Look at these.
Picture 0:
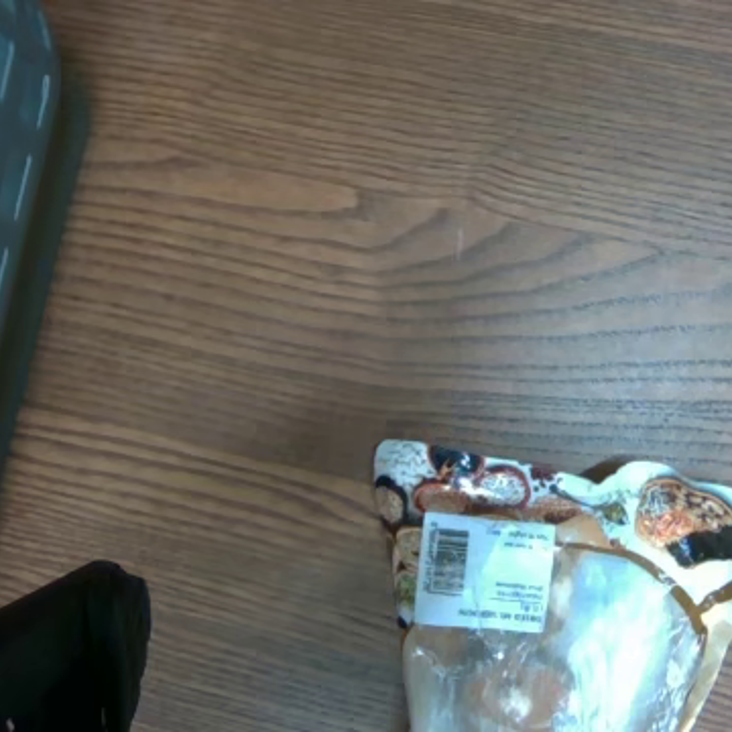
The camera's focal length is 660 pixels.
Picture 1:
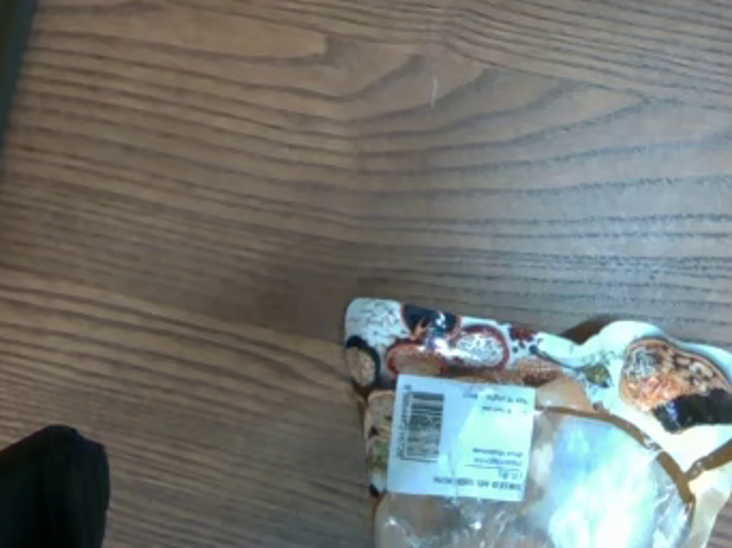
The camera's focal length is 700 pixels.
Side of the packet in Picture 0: right.
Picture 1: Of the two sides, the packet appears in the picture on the right.
